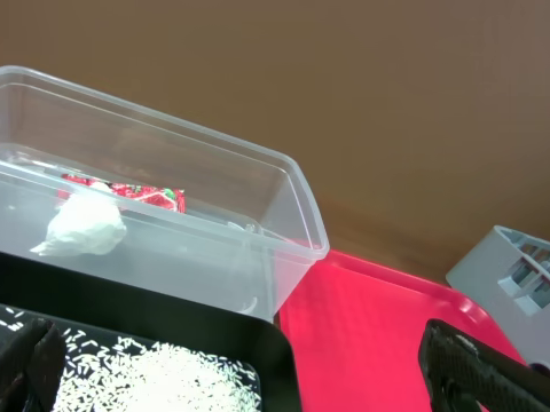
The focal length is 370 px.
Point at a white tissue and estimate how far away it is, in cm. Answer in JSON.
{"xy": [87, 229], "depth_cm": 25.7}
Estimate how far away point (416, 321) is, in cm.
42.7
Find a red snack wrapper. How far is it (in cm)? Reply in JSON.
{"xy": [171, 199], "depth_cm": 42.3}
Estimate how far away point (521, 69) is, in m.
0.56
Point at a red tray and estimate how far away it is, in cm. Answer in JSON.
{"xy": [360, 307], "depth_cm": 41.1}
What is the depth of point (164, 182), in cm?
43.0
